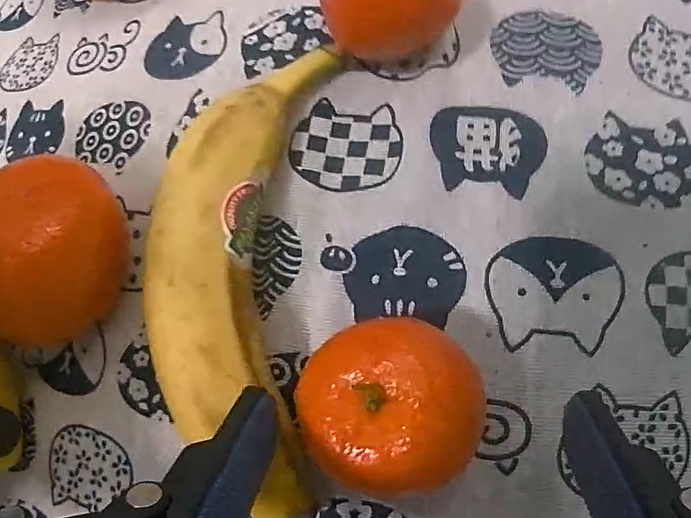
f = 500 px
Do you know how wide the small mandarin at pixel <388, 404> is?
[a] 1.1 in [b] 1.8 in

[b] 1.8 in

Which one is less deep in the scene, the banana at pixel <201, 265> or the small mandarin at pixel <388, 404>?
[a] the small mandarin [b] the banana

[a] the small mandarin

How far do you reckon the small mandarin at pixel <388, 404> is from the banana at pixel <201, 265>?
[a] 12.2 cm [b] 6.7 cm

[b] 6.7 cm

